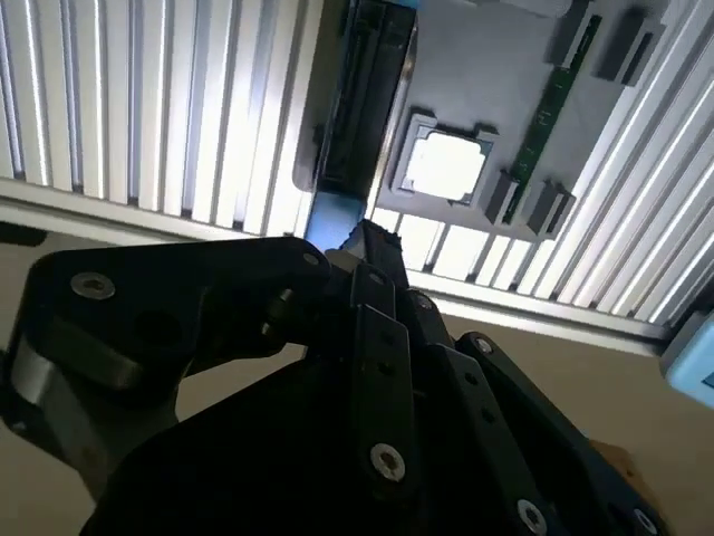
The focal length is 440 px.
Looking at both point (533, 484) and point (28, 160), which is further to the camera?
point (28, 160)

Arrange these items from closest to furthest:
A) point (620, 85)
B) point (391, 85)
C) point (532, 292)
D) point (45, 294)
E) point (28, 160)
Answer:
1. point (45, 294)
2. point (391, 85)
3. point (620, 85)
4. point (28, 160)
5. point (532, 292)

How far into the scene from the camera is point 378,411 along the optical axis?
0.070 meters

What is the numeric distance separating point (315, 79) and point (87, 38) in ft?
0.480

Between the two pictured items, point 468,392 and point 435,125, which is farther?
point 435,125

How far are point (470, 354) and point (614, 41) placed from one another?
0.273 metres

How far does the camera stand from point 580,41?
0.858 feet

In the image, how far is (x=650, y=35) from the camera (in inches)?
10.25

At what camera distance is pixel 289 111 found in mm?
306

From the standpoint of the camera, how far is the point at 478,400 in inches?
3.28

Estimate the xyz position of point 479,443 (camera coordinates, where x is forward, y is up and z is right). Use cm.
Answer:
(7.3, -2.8, 2.0)

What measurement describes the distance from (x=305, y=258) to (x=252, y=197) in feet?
0.806

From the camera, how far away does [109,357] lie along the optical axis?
2.46 inches

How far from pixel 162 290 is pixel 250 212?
10.80 inches

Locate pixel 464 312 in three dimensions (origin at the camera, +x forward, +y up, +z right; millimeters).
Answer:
(395, -36, 96)

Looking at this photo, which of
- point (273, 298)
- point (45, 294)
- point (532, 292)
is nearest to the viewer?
point (45, 294)

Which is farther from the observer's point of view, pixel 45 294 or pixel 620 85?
pixel 620 85

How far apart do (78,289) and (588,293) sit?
0.406 meters

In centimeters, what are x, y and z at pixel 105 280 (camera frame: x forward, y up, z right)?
(7.3, -0.1, -4.2)

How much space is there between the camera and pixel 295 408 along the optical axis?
0.241 feet

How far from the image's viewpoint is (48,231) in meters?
0.372

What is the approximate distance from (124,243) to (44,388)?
32.5 centimetres

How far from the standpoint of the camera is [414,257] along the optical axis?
14.39 inches
